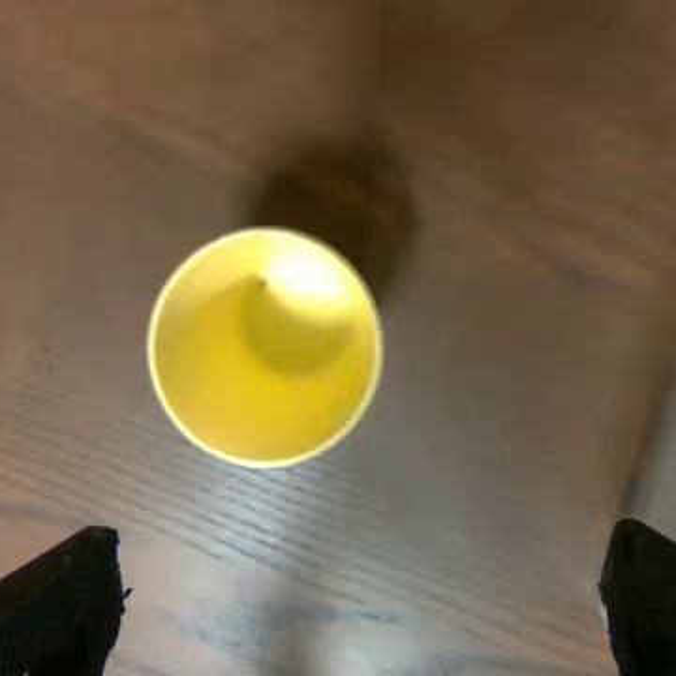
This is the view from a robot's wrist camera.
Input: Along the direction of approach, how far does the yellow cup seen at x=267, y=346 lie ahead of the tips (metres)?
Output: About 0.179 metres.
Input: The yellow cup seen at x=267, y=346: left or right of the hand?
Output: The answer is left.
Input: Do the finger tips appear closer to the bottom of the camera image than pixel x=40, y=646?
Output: No.
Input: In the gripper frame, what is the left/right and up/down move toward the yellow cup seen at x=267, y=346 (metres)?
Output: Go 0.038 metres left and 0.054 metres down.
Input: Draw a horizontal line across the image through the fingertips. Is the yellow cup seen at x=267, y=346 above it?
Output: Yes.
